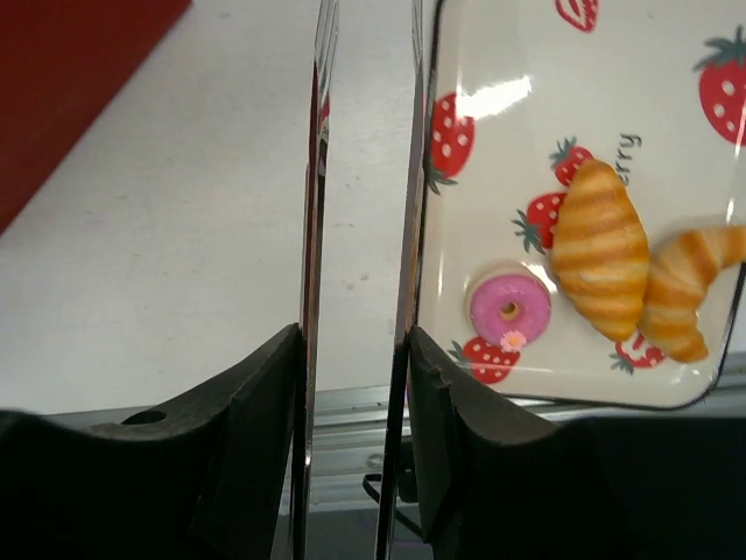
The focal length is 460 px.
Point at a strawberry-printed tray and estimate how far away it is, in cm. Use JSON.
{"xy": [544, 86], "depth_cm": 36.1}
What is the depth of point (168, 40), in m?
0.385
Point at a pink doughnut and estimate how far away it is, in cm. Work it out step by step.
Position in the image: (508, 302)
Edge pixels: (469, 311), (550, 305)
Size in pixels = √((550 − 469)² + (311 − 305)²) = 81 px
Physical size ≈ 6.5 cm
Depth = focal length × physical size ÷ size in pixels = 460 × 6.5 ÷ 81 = 36.9 cm
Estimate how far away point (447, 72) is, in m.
0.364
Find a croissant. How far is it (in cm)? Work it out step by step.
Position in the image: (599, 251)
Edge pixels: (591, 323), (613, 170)
Size in pixels = √((613 − 591)² + (323 − 170)²) = 155 px
Physical size ≈ 11.9 cm
Depth = focal length × physical size ÷ size in pixels = 460 × 11.9 ÷ 155 = 35.3 cm
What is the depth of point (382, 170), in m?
0.392
